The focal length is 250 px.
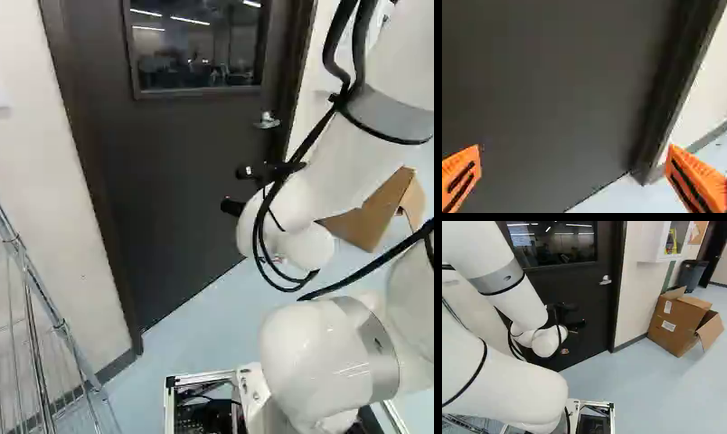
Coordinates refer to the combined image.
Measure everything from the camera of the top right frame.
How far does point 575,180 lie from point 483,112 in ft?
1.549

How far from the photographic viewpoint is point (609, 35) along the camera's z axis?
1.743 feet

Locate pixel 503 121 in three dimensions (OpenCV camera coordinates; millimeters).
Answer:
(-168, 30, 496)

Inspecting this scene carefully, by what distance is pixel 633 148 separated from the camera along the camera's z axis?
0.961 m

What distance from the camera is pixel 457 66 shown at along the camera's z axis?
37.8 centimetres

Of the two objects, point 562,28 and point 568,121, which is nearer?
point 562,28

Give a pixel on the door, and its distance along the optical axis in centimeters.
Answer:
[467, 14], 34.4 centimeters

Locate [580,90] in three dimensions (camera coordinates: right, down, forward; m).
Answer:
(-0.010, -0.037, 0.585)

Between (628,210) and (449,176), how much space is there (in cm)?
90.4

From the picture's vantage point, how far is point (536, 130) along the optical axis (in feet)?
1.875

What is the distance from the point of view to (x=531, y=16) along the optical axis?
0.400 metres

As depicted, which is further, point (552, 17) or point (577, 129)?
point (577, 129)

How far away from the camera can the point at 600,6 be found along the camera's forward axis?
47.0cm

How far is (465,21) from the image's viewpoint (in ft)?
1.141

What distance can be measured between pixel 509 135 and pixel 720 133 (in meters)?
1.160

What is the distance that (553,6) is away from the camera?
1.350 feet

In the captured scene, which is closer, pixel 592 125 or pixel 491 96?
pixel 491 96

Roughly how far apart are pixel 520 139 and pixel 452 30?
289 millimetres
